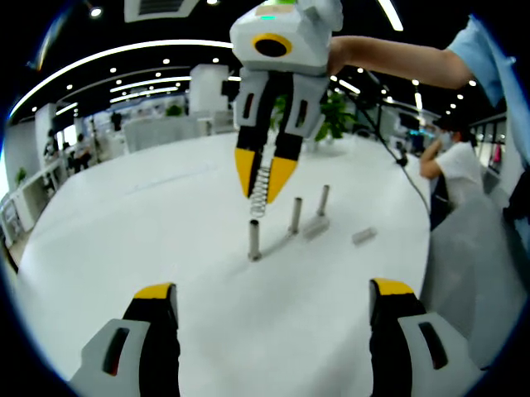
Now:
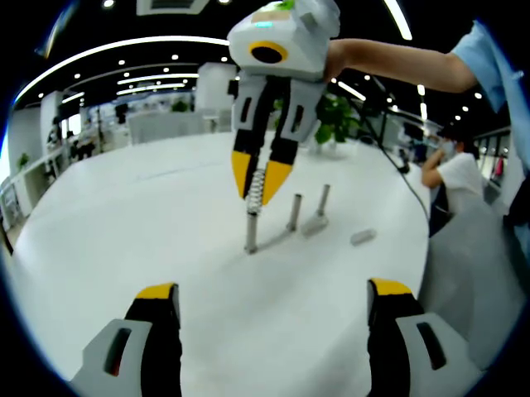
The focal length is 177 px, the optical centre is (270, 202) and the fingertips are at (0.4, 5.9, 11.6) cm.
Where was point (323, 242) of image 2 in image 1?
[325, 244]
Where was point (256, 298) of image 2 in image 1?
[261, 304]
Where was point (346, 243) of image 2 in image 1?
[348, 243]
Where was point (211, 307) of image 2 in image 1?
[217, 314]
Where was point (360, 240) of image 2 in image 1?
[362, 239]
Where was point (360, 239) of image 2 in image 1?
[362, 238]
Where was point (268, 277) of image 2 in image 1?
[273, 283]
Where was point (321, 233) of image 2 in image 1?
[323, 234]
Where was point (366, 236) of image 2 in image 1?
[367, 235]
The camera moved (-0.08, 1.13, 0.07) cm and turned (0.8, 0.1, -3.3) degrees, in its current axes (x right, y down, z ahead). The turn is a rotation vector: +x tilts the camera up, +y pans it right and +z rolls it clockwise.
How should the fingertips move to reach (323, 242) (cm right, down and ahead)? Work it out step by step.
Match in image 1: (325, 244)
Lens distortion: small
Without the rotation = (325, 244) rotated by (-0.8, -0.1, 3.3) degrees = (322, 250)
Disparity in y = 250 − 242 = 8 px, too small to triangulate
Depth by eye ≈ 24.7 cm
Right of the camera ≈ 7.8 cm
Down from the camera ≈ 5.9 cm
From the fingertips = (right, down, depth) − fingertips = (7.8, 5.9, 24.7) − (0.4, 5.9, 11.6) = (7.4, 0.0, 13.1) cm
Would the fingertips close on that exact spot? no
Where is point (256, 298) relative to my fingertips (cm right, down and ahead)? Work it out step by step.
Match in image 1: (261, 304)
Lens distortion: too large to triangulate
Depth by eye ≈ 16.2 cm
Right of the camera ≈ -1.5 cm
Down from the camera ≈ 9.8 cm
From the fingertips = (right, down, depth) − fingertips = (-1.5, 9.8, 16.2) − (0.4, 5.9, 11.6) = (-1.9, 3.9, 4.6) cm
Would the fingertips close on that exact spot? no
